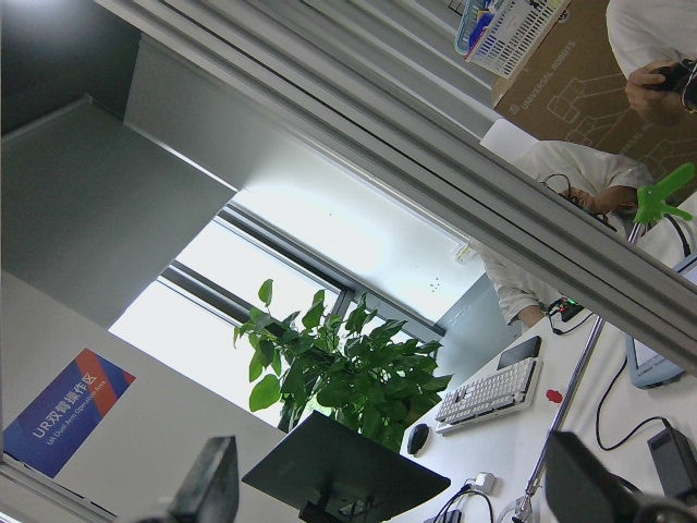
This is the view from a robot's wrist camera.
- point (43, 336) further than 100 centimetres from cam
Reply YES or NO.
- YES
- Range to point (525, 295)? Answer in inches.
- 65.3 inches
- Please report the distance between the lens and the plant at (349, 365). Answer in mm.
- 3095 millimetres
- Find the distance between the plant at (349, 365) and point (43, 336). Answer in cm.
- 165.2 centimetres
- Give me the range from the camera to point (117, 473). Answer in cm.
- 227.5 centimetres
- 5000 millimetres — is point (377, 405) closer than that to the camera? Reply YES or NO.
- YES
